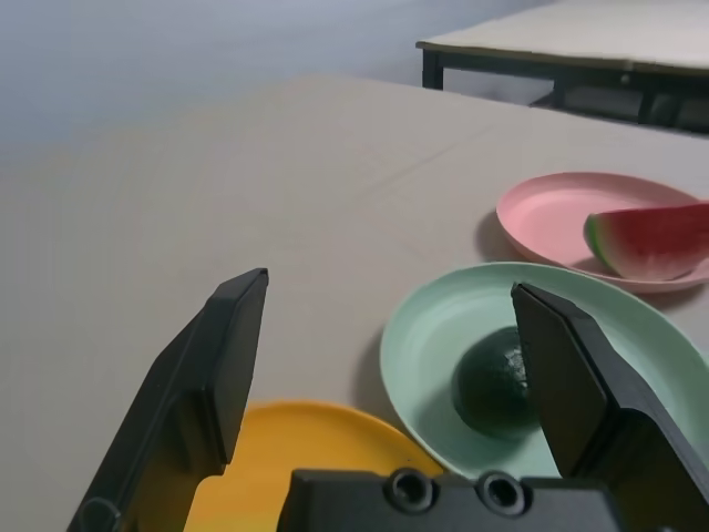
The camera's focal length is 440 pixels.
what is distance of pixel (649, 478) to the camera Answer: 7.3 centimetres.
what is distance of pixel (371, 380) to the camera Answer: 27.7 centimetres.
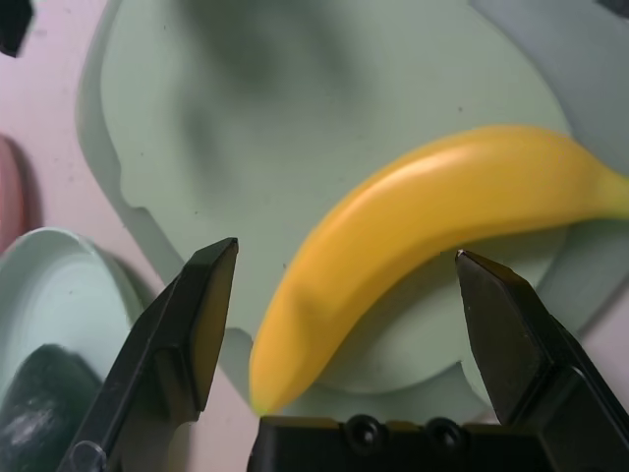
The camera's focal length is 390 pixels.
what is distance of pixel (198, 188) to the camera Answer: 22.4 centimetres.
what is distance of pixel (310, 311) to the camera Answer: 13.3 centimetres.
